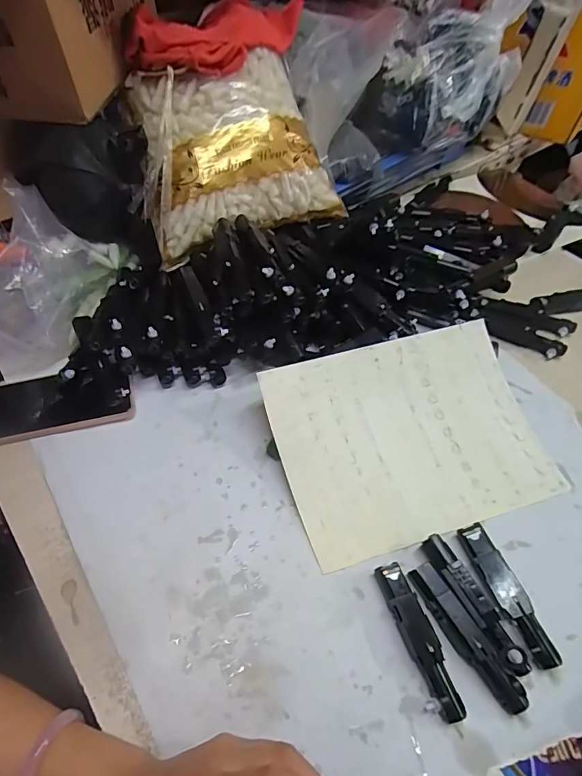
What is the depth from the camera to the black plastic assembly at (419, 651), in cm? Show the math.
Opposite edges: (385, 565), (459, 723)
True size across the view: about 14.4 cm
Size in pixels = sqrt((459 - 385)^2 + (723 - 565)^2) = 174 px
Focal length: about 420 px
Depth = focal length * true size / size in pixels = 420 * 14.4 / 174 = 34.8 cm
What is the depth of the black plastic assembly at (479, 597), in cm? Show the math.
Opposite edges: (428, 538), (528, 673)
True size across the view: about 14.4 cm
Size in pixels = sqrt((528 - 428)^2 + (673 - 538)^2) = 168 px
Depth = focal length * true size / size in pixels = 420 * 14.4 / 168 = 36.0 cm
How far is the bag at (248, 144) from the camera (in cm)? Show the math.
Opposite edges: (131, 74), (185, 257)
True size across the view: about 23.0 cm
Size in pixels = sqrt((185 - 131)^2 + (257 - 74)^2) = 191 px
Depth = focal length * true size / size in pixels = 420 * 23.0 / 191 = 50.6 cm
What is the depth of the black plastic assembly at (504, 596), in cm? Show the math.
Opposite edges: (466, 528), (557, 668)
True size across the view: about 14.4 cm
Size in pixels = sqrt((557 - 466)^2 + (668 - 528)^2) = 167 px
Depth = focal length * true size / size in pixels = 420 * 14.4 / 167 = 36.2 cm
